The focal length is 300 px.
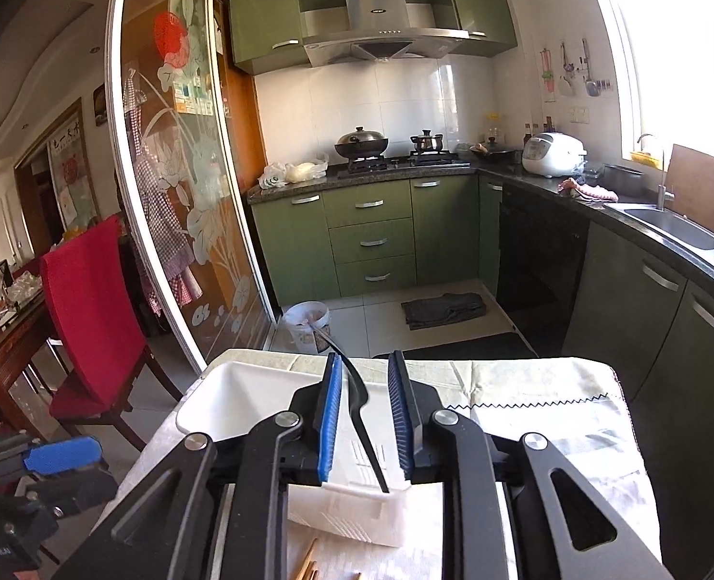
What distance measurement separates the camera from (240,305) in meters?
1.332

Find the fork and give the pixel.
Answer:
(359, 407)

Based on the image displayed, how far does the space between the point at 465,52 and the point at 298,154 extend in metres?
1.430

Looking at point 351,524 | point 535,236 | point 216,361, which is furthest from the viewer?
point 535,236

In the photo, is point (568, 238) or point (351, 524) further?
point (568, 238)

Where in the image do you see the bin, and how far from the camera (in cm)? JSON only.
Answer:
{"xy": [229, 402], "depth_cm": 17.1}

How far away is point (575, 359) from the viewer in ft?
1.030

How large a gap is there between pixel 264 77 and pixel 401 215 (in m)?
1.387

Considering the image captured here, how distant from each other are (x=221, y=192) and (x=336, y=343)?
976 mm

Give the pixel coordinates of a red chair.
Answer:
[90, 311]

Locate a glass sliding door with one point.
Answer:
(186, 215)

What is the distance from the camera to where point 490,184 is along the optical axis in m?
1.320

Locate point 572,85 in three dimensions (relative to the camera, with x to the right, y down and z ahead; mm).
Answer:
(1146, -1103, 972)

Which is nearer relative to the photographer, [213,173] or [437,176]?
[213,173]

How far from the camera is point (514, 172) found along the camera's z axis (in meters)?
1.193

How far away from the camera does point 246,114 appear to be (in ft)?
5.253

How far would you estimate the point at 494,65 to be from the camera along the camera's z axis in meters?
1.530

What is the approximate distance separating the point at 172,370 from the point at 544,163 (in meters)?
2.263

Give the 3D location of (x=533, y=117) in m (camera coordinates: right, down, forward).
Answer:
(1.090, -1.074, 1.364)

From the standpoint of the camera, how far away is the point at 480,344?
4.455 ft

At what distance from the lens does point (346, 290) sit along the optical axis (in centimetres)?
179.5
